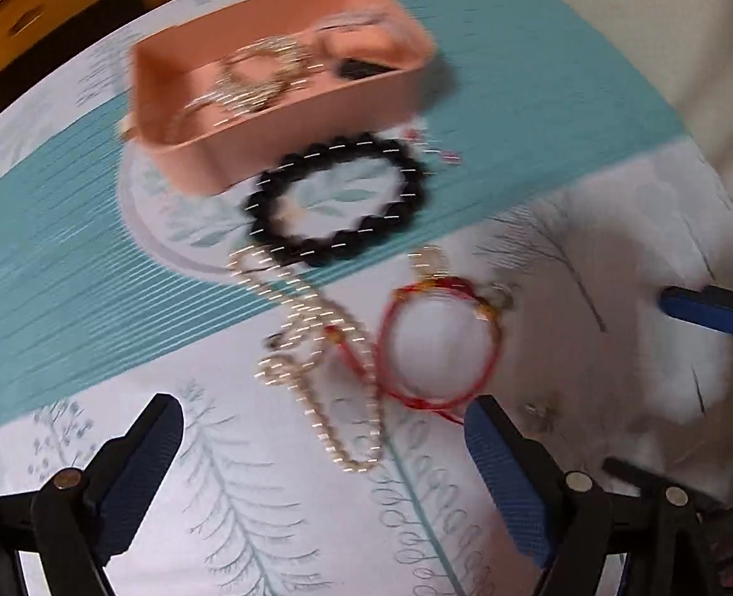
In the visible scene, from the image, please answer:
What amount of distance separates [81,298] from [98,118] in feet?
0.53

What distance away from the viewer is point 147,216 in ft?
0.69

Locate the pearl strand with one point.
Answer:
[322,367]

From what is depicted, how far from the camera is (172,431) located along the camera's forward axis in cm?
9.5

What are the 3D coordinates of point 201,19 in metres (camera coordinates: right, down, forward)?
(-0.111, -0.200, 0.205)

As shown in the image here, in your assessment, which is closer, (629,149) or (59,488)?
(59,488)

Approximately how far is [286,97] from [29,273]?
0.735 ft

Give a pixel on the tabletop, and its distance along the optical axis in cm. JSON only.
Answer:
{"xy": [606, 133], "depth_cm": 22.6}

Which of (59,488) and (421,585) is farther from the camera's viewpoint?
(421,585)

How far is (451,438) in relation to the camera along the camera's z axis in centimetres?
17.6

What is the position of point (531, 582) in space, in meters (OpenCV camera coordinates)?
(0.094, 0.150, 0.153)

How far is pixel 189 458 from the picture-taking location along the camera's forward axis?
0.565ft

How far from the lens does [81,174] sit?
22.2cm

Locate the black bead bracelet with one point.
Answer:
[338,206]

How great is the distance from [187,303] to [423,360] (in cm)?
12.8

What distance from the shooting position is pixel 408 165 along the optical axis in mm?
207

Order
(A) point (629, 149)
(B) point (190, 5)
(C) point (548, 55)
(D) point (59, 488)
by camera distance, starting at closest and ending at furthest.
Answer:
(D) point (59, 488) → (A) point (629, 149) → (C) point (548, 55) → (B) point (190, 5)

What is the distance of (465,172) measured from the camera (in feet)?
0.70

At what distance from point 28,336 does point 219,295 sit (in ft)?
0.50

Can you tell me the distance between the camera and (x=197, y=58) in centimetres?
23.5

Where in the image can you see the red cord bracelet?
[439,348]

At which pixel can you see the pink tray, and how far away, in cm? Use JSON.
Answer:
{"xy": [297, 133], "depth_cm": 19.9}
